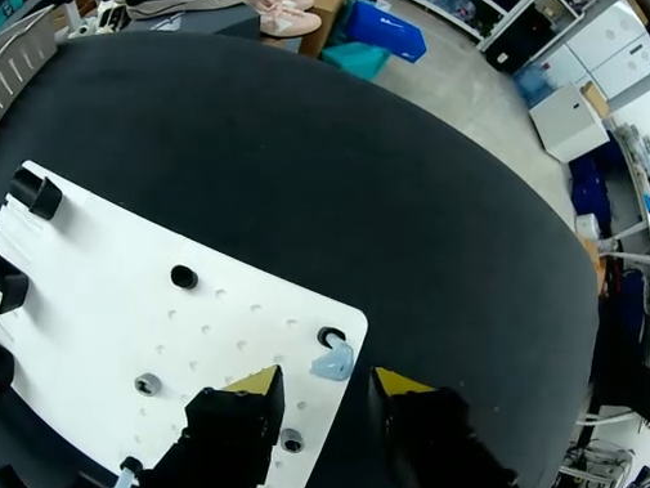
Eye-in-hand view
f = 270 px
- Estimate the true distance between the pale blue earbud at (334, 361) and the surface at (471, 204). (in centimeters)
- Around 17.1 cm.
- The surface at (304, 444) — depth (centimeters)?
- Depth: 11.8 cm.
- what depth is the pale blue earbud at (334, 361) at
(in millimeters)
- I'd estimate 103 mm.
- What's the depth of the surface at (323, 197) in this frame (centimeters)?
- Estimated at 16.5 cm.
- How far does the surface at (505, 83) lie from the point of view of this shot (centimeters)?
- Estimated at 180.5 cm.
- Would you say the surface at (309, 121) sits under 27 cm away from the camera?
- Yes.
